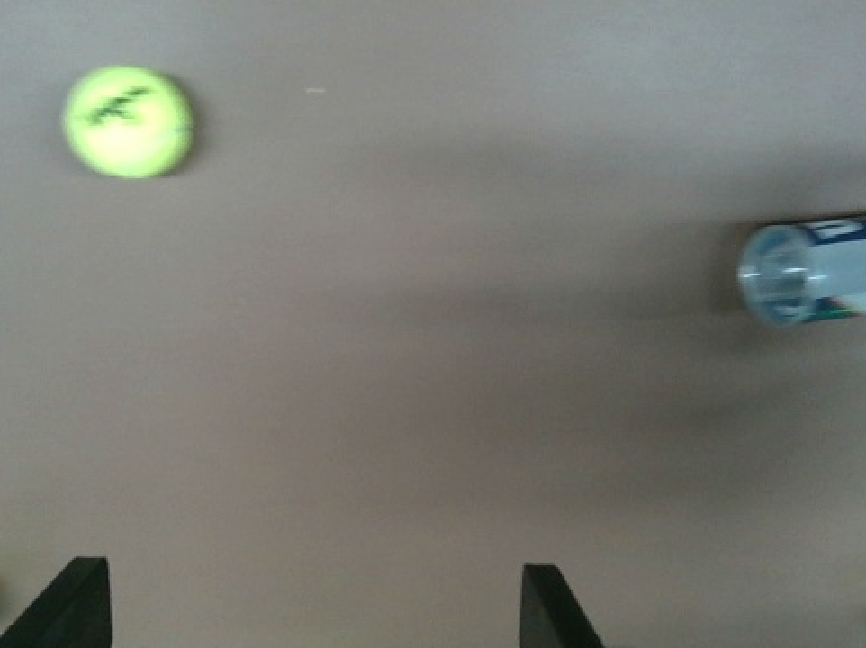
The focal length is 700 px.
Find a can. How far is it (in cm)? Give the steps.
Position in the image: (838, 270)
Endpoints: (830, 218), (840, 316)
Span in pixels = sqrt((840 - 830)^2 + (316 - 218)^2) = 99 px
True span: about 7.2 cm
Distance from the camera = focal length * true span / span in pixels = 700 * 7.2 / 99 = 50.9 cm
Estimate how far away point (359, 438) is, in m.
0.563
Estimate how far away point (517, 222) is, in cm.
52.1
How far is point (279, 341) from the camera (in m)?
0.529
